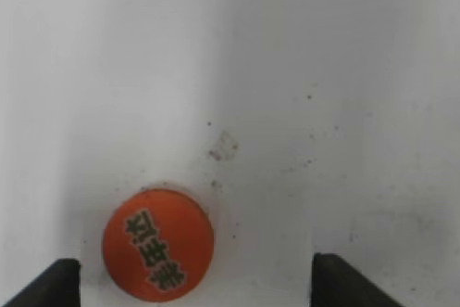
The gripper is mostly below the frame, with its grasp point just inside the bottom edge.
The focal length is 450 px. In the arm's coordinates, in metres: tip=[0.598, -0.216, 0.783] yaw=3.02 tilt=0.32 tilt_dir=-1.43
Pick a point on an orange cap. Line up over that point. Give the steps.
Orange cap: pixel (157, 244)
Going straight down, the gripper lands at: (196, 292)
Offset right in the image: about -0.010 m
Offset up in the image: about 0.014 m
Image right, in the arm's axes = (cos(yaw), sin(yaw)) = (cos(3.02), sin(3.02)) = (-0.993, 0.121)
Image up, in the arm's axes = (-sin(yaw), cos(yaw)) = (-0.121, -0.993)
Move = offset right * image right + offset up * image up = -0.010 * (-0.993, 0.121) + 0.014 * (-0.121, -0.993) = (0.008, -0.015) m
Target = tip + move = (0.598, -0.216) + (0.008, -0.015) = (0.606, -0.231) m
Length of the move = sqrt(0.008^2 + (-0.015)^2) = 0.017 m
Already lined up (within 0.02 m)? 0.017 < 0.02, so yes
